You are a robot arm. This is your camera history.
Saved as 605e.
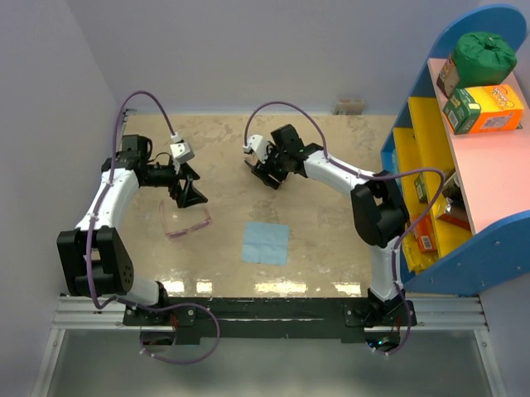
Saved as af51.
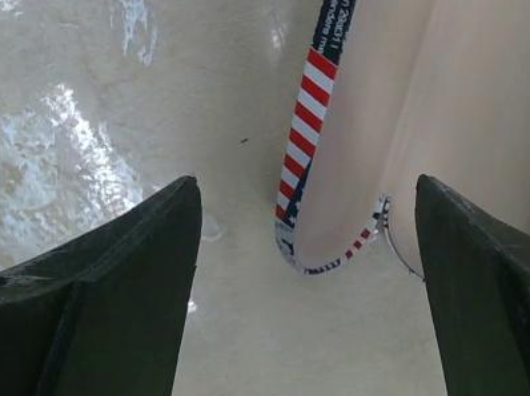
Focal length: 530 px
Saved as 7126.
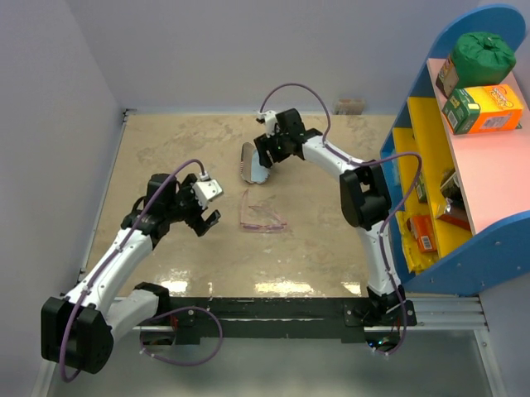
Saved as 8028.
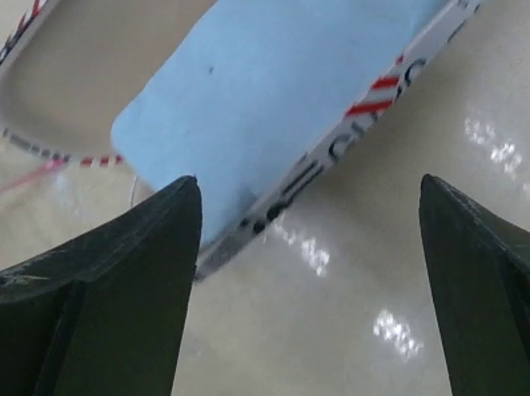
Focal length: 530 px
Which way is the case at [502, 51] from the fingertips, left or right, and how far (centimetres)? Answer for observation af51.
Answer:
Right by 7.9 centimetres
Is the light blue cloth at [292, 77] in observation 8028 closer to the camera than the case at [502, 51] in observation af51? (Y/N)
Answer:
Y
